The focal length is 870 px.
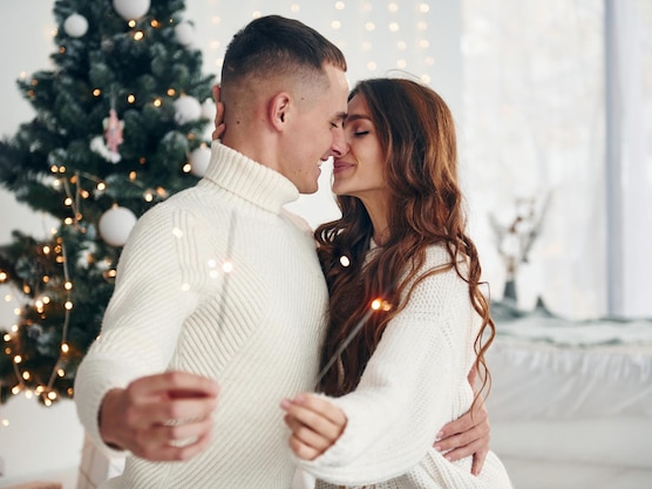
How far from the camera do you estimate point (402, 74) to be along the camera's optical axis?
1.81 m

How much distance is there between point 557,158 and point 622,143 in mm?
404

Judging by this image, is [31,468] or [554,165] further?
[554,165]

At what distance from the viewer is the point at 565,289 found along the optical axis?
223 inches

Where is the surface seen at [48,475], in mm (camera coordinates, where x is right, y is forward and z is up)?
(-1053, 3290, -878)

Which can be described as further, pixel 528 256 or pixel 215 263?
pixel 528 256

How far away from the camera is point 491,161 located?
5.57m

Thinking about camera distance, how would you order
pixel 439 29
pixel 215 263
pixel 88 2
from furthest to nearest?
1. pixel 439 29
2. pixel 88 2
3. pixel 215 263

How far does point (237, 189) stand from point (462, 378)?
0.47 meters

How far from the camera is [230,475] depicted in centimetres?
120

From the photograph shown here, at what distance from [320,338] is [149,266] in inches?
14.8

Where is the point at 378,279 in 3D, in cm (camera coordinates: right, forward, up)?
(9, 143, -6)

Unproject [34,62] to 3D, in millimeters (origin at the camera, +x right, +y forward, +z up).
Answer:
(-1083, 3219, 676)

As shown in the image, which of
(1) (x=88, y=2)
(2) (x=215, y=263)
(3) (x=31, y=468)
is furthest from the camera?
(3) (x=31, y=468)

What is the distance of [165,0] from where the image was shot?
2479 millimetres

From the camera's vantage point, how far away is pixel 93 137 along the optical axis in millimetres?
2441

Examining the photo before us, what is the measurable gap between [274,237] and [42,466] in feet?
7.88

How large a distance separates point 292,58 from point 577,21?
15.7 feet

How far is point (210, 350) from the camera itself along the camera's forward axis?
3.72 feet

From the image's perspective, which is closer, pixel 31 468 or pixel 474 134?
pixel 31 468

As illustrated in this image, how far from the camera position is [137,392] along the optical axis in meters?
0.79

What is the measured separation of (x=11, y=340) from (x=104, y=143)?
0.63 meters

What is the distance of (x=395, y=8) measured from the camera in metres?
4.89
